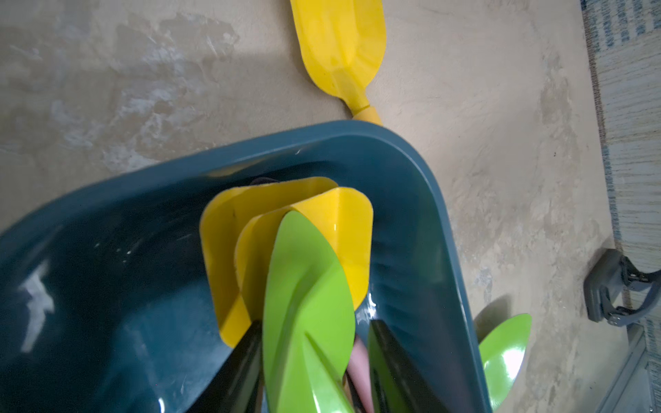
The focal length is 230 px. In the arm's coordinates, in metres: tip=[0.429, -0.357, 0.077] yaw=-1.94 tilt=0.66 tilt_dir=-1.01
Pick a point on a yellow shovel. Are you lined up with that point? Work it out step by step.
Yellow shovel: pixel (341, 28)
Going straight down, the gripper lands at: (284, 292)
Offset right in the picture ≈ 0.033 m
Offset up in the picture ≈ 0.158 m
Picture right, in the arm's axes = (cos(yaw), sin(yaw)) = (cos(-1.94), sin(-1.94)) = (-0.361, -0.933)
Picture up, in the arm's axes = (-sin(yaw), cos(yaw)) = (0.933, -0.361)
Move = offset right × picture right + offset up × picture up = 0.033 × (-0.361, -0.933) + 0.158 × (0.933, -0.361) = (0.136, -0.088) m
Target = tip + move = (0.429, -0.357) + (0.136, -0.088) = (0.565, -0.445) m
Distance to move = √(0.136² + (-0.088)²) = 0.162 m
Lined up (within 0.02 m)? 0.162 ≥ 0.02, so no
